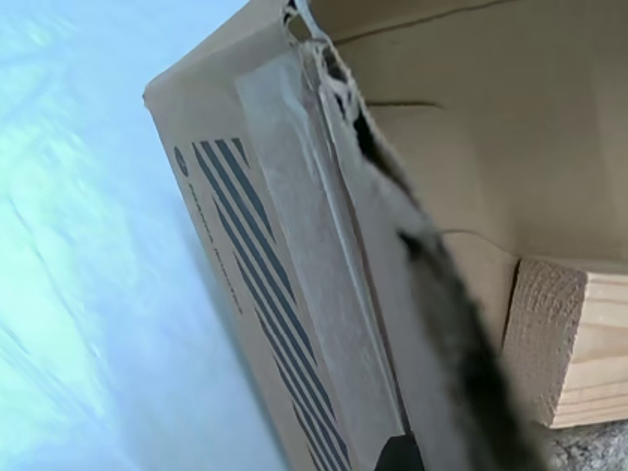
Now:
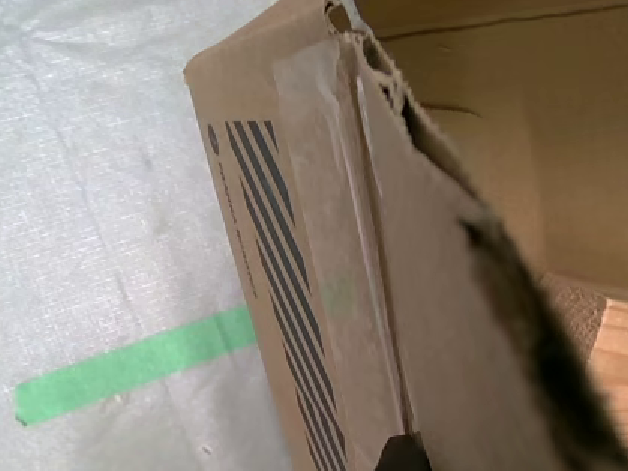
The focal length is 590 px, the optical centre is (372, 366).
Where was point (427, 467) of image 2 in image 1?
on the gripper
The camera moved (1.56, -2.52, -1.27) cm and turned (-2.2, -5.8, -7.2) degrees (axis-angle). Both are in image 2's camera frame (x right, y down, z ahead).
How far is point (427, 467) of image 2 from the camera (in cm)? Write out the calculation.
Same point in image 1: it moves with the camera, so can't triangulate
Depth ~ 9.0 cm
